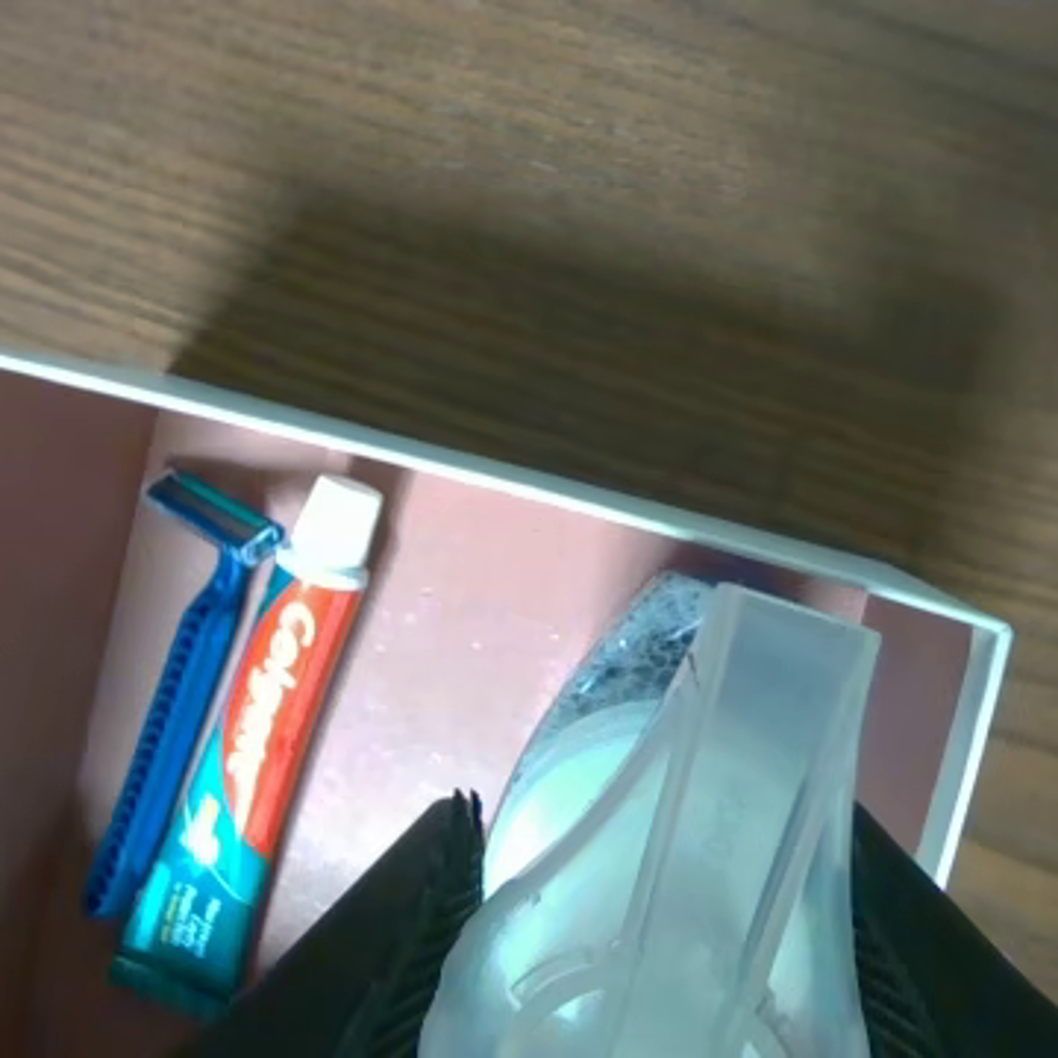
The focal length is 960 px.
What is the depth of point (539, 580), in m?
0.240
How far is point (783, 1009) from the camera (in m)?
0.076
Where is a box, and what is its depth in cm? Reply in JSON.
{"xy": [1, 577], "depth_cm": 19.2}
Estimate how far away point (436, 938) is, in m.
0.075
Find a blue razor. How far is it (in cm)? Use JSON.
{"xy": [245, 533], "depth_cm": 22.1}
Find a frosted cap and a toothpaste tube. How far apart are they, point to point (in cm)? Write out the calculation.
Frosted cap: at (330, 539), depth ~ 22.2 cm
Toothpaste tube: at (177, 959), depth ~ 23.9 cm
Gap in the image plane ~ 11.6 cm
Depth gap = 23.9 - 22.2 = 1.7 cm
Distance = sqrt(gap in the image plane**2 + depth gap**2) = sqrt(11.6**2 + 1.7**2) = 11.7 cm
